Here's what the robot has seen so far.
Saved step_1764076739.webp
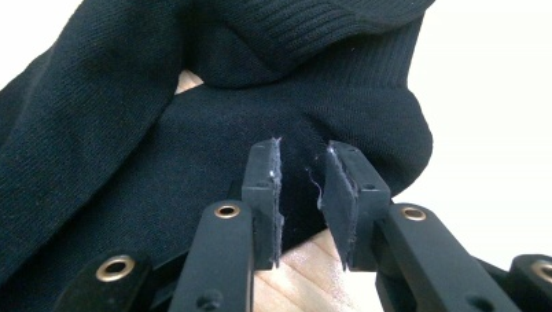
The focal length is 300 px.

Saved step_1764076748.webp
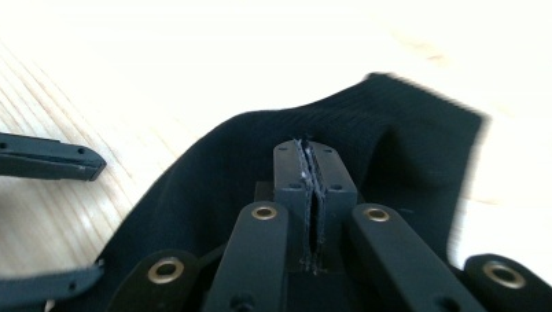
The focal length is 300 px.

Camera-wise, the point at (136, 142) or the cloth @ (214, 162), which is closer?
The cloth @ (214, 162)

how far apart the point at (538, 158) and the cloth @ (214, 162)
~18.3 cm

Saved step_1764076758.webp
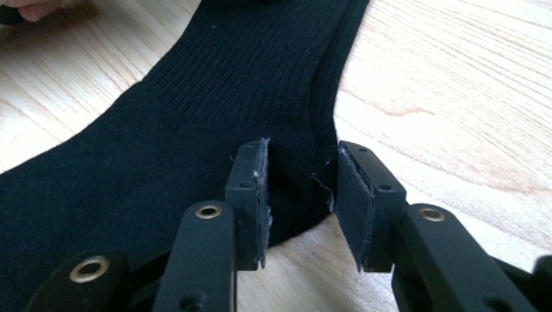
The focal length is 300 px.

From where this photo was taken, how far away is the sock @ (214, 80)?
~12.7 cm

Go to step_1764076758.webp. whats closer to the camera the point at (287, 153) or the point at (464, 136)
The point at (287, 153)

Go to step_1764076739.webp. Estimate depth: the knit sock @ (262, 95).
~13.1 cm

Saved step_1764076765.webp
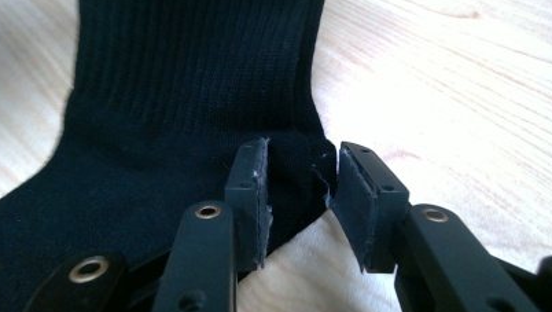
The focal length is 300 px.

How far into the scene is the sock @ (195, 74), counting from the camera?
~11.3 cm

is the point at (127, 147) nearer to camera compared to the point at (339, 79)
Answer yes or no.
Yes

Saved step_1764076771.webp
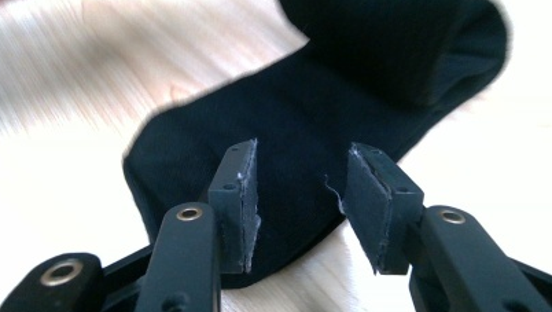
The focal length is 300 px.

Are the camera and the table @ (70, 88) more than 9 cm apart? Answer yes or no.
Yes

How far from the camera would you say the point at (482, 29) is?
~17.2 cm

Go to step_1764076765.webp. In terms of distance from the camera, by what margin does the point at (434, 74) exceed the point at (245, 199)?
~6.5 cm

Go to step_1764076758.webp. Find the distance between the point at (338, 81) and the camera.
~13.4 cm

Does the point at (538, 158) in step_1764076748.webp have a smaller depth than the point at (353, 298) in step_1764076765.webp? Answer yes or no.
No

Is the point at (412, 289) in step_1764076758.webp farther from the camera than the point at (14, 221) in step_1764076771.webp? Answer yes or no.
No

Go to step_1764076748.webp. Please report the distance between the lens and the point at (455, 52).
~20.0 cm

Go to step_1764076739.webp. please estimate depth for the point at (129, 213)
~11.1 cm

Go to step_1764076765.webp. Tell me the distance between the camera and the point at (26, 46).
~15.2 cm

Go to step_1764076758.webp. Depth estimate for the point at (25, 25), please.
~16.4 cm

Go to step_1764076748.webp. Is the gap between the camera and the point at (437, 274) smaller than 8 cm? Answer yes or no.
Yes

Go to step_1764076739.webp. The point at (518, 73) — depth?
~15.1 cm

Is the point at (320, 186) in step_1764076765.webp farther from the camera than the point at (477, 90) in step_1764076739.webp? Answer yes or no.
No

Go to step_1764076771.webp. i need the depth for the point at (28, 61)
~19.1 cm

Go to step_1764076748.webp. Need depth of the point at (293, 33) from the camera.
~19.9 cm

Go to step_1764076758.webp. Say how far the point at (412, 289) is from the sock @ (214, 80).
~10.3 cm

